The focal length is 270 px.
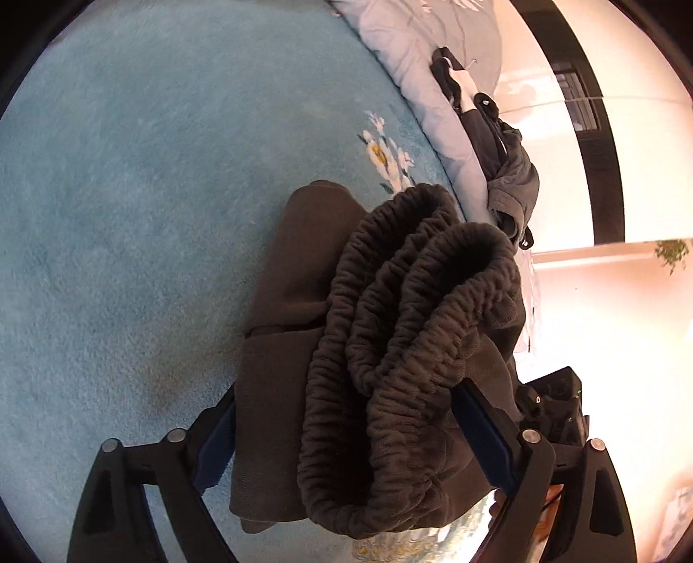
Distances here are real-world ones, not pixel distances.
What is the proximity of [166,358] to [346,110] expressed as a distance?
0.243 metres

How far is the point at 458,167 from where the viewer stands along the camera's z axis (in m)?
0.339

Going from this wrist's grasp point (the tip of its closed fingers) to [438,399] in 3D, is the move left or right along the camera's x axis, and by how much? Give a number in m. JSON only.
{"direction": "right", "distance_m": 0.032}

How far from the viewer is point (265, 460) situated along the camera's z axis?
0.086m

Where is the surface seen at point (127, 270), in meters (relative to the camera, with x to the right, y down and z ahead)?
(-0.092, -0.014, 0.080)

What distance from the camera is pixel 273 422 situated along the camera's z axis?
0.091 meters

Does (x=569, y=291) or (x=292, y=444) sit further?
(x=569, y=291)

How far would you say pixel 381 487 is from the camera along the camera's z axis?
0.072 metres

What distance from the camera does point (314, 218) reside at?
12.3 centimetres

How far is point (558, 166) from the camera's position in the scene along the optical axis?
1.083m

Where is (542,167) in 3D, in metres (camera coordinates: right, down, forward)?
(1.174, -0.840, 1.146)

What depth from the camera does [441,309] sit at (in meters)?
0.086

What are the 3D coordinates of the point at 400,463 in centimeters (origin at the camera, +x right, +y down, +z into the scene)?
(1.7, 5.3, 7.6)

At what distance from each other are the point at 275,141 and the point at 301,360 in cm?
13.5

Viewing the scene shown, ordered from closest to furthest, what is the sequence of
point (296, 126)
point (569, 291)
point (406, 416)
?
point (406, 416) → point (296, 126) → point (569, 291)

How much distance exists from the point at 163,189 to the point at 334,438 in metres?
0.130

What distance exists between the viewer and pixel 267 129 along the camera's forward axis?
5.37 inches

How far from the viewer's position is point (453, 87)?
1.061 feet

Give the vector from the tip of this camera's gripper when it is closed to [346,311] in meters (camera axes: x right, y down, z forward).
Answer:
(-0.001, -0.032, -0.024)

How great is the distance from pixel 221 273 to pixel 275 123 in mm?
109

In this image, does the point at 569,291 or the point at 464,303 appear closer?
the point at 464,303

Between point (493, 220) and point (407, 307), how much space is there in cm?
38.6

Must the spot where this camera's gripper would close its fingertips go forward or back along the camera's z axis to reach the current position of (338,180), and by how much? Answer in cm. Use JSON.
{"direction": "forward", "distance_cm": 5.3}

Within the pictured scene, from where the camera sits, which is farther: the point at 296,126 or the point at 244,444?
the point at 296,126

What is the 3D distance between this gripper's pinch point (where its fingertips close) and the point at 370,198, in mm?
151

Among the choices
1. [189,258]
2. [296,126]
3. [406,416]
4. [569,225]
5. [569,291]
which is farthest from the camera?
[569,291]

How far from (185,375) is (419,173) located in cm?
31.6
